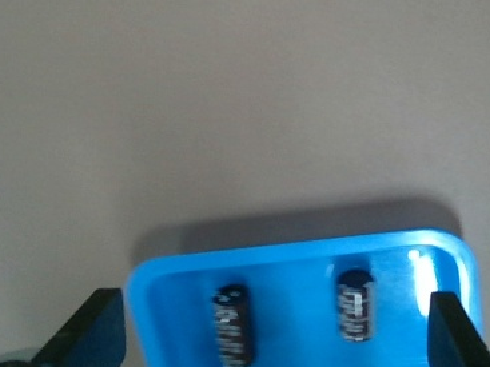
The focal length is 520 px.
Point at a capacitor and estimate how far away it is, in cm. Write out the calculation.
Pixel: (231, 300)
Edges: (215, 329), (251, 325)
Size in the image = sqrt((251 - 215)**2 + (329 - 325)**2) = 36 px
Real size ~ 2.8 cm
Distance = focal length * real size / size in the image = 520 * 2.8 / 36 = 40.4 cm
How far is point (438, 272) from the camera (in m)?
0.402
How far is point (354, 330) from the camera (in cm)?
39.0
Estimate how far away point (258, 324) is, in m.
0.429
